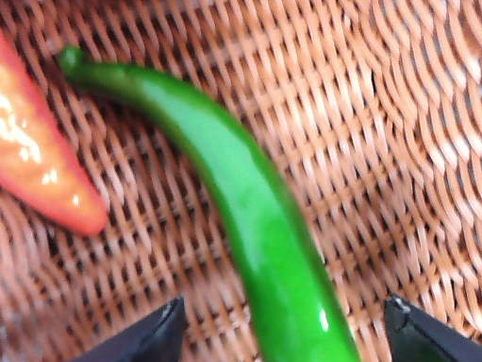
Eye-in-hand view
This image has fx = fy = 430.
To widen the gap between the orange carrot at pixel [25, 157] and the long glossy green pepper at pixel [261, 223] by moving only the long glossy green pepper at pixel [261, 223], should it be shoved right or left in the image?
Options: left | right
right
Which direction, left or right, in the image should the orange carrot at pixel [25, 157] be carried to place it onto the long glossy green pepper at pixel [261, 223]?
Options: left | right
right
